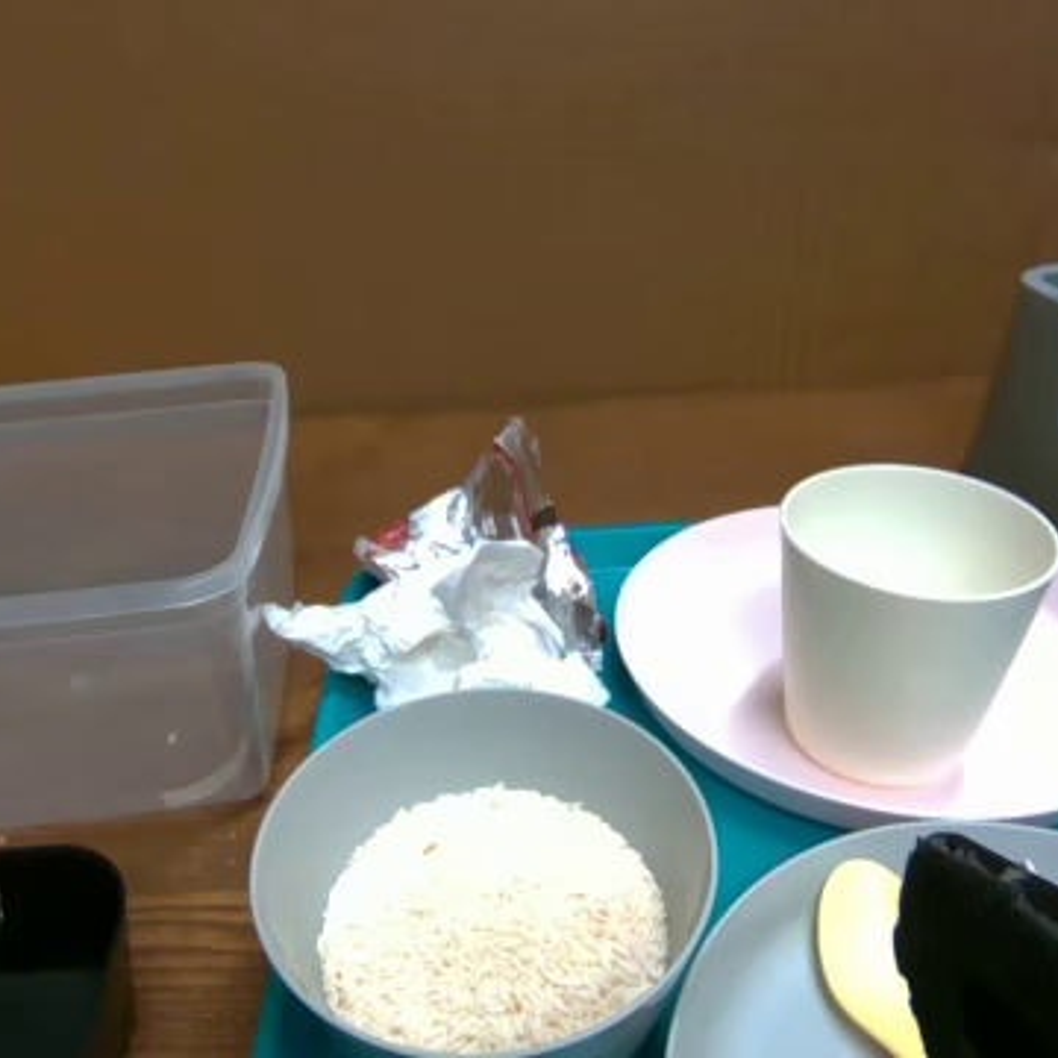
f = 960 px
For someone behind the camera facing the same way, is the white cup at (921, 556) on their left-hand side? no
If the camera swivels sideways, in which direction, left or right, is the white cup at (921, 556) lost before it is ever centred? left
